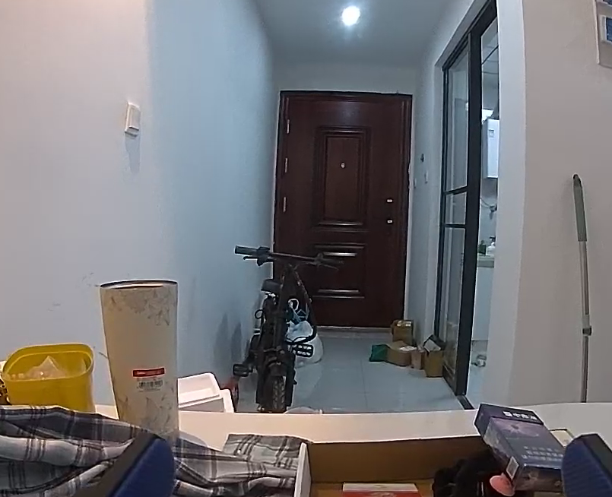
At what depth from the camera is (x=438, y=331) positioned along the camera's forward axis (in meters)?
3.094

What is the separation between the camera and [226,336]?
2622 mm

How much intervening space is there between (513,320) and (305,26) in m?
2.772

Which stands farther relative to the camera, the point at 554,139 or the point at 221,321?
the point at 221,321

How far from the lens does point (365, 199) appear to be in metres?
4.165

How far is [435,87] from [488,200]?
1226 millimetres

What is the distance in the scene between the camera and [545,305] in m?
1.455

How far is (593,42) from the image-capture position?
1404mm

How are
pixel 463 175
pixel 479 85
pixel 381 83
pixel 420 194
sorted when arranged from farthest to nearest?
pixel 381 83 → pixel 420 194 → pixel 463 175 → pixel 479 85

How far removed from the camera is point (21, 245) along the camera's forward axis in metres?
0.825

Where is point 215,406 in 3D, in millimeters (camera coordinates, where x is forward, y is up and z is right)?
(1350, -471, -285)

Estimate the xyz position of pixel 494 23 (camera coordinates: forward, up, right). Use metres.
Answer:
(2.155, 1.242, 0.956)

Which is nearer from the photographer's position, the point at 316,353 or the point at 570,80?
the point at 570,80

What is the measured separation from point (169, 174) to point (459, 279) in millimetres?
1759

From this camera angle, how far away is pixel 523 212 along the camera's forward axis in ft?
4.813

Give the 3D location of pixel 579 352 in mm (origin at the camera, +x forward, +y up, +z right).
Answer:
(1440, -358, 978)

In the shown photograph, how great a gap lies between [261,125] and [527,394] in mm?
2652

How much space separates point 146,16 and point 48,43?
0.542 meters

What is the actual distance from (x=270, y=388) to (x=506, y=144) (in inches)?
54.06

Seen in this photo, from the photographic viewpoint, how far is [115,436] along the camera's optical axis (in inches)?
14.23

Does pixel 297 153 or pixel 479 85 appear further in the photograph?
pixel 297 153

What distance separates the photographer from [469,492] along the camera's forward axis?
0.915 ft

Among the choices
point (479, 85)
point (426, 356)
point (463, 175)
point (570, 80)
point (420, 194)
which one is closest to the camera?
point (570, 80)
